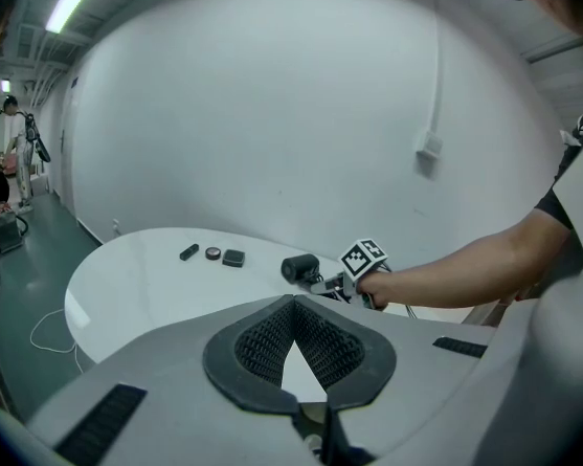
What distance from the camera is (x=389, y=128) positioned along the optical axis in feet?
1.54

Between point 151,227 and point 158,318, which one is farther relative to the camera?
point 151,227

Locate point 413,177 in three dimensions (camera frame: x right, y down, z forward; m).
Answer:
(0.497, -0.214, 0.523)

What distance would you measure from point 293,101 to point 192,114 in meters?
0.47

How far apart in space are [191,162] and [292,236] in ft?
1.91

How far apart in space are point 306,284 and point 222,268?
0.27 metres

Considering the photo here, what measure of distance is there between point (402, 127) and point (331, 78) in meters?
0.33

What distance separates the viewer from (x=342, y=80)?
0.42 m

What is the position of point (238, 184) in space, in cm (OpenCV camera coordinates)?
(-22.6, -20.2, 62.6)

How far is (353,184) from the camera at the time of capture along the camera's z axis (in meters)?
0.57

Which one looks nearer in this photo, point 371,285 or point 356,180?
point 371,285

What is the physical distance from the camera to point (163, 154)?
608mm

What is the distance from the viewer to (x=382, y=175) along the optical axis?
0.54 metres

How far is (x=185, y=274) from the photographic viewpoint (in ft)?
1.29

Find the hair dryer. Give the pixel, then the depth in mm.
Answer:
(300, 267), 476 mm

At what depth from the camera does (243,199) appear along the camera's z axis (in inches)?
25.51

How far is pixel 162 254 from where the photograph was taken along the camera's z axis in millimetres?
422

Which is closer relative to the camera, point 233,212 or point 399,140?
point 399,140
